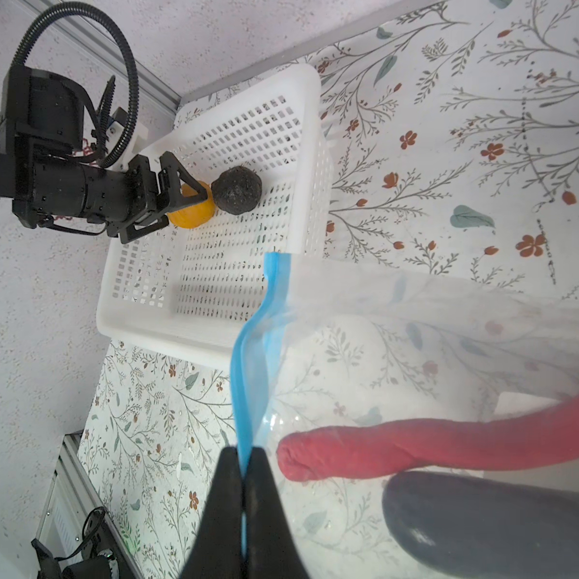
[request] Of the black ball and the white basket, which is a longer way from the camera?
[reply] white basket
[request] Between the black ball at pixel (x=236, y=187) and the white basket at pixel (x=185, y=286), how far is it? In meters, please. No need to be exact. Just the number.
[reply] 0.19
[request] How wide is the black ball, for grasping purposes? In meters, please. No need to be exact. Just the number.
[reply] 0.06
